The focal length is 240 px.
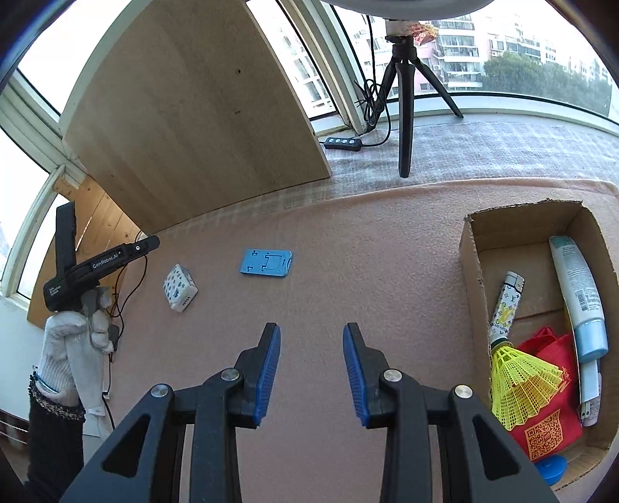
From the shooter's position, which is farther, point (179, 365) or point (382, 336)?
point (179, 365)

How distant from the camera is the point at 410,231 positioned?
10.06 inches

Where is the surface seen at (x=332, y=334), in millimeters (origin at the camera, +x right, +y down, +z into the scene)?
(23, 70, 246)

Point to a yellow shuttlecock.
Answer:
(518,387)

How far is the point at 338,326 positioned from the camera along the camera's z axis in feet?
0.81

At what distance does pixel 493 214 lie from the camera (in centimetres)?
16.3

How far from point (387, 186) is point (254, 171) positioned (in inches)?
8.24

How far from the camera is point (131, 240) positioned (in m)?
0.58

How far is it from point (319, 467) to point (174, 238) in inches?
20.45

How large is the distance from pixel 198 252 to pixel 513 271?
0.48 meters

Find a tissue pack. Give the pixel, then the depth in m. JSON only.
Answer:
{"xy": [178, 287], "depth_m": 0.348}

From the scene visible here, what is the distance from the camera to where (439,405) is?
6.4 cm

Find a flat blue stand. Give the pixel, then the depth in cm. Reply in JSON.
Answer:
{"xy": [266, 264], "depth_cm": 31.7}

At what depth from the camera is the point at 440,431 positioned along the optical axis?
0.06m

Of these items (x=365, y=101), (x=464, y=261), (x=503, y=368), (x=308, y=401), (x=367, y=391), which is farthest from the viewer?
(x=365, y=101)

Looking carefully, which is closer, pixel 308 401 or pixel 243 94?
pixel 308 401

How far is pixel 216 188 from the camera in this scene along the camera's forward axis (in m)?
0.40

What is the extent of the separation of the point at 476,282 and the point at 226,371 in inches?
7.10

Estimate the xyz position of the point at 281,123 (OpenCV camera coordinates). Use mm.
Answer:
(-40, -198, 282)

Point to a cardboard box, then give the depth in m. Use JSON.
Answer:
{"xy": [469, 271], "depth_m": 0.178}

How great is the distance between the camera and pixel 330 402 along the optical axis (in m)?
0.21
